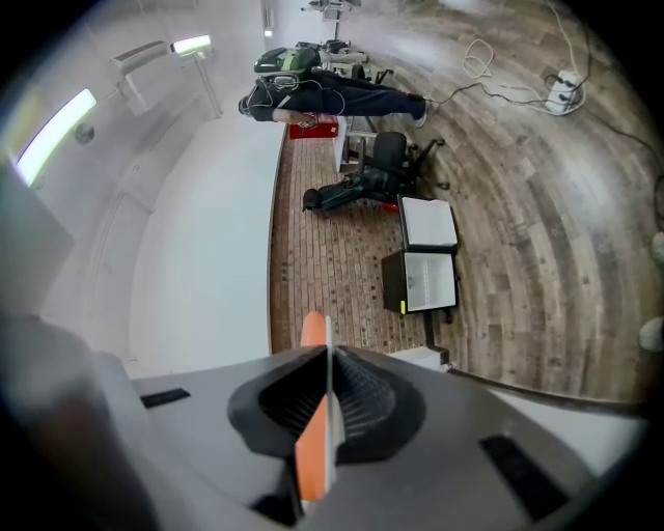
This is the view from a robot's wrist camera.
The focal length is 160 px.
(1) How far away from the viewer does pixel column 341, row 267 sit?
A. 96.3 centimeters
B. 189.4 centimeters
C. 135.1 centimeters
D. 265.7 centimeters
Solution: C
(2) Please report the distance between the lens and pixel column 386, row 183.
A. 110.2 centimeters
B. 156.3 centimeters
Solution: A
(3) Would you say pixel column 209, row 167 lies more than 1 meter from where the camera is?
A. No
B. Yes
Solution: B
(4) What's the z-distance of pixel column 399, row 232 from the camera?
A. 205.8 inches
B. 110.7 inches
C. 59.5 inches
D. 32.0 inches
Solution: C
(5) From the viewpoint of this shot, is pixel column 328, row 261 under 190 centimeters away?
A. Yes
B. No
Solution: A
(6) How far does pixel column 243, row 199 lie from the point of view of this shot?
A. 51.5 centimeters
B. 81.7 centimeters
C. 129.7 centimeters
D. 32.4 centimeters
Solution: C
